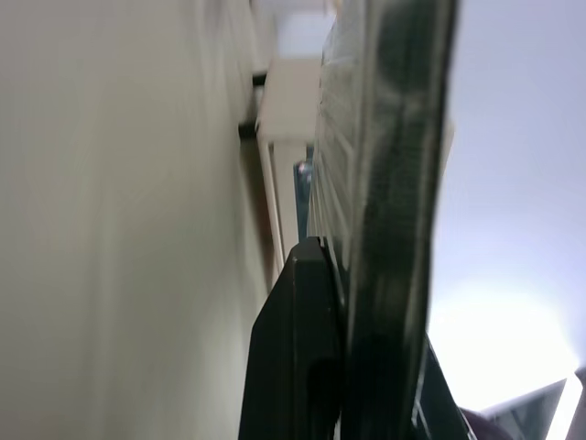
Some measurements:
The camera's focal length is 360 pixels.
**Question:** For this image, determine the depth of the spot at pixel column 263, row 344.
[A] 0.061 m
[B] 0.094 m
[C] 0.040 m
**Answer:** [A] 0.061 m

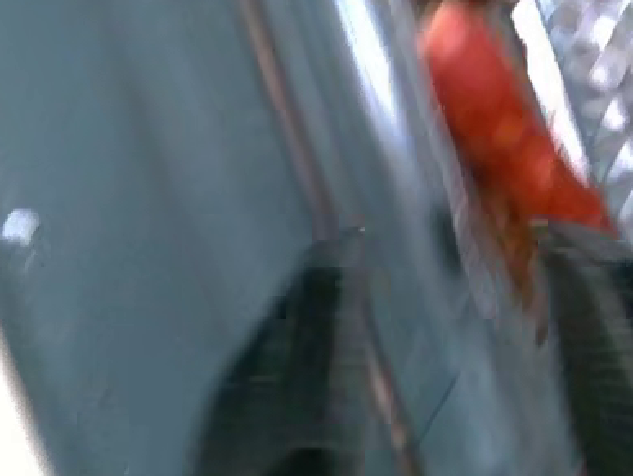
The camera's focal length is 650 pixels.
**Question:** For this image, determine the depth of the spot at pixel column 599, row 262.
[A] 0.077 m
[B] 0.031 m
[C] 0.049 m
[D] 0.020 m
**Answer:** [A] 0.077 m

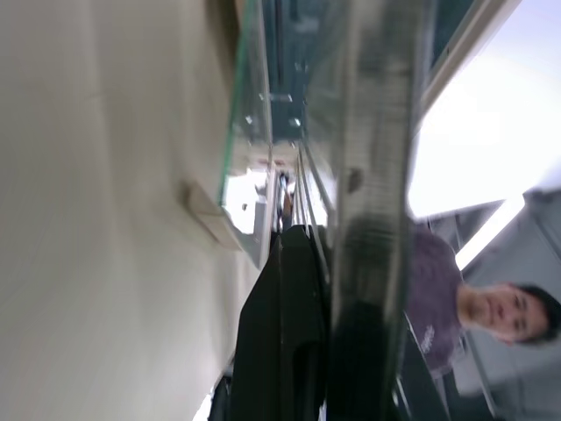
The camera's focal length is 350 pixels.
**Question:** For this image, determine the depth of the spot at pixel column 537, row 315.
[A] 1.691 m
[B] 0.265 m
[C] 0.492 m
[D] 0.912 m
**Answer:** [D] 0.912 m

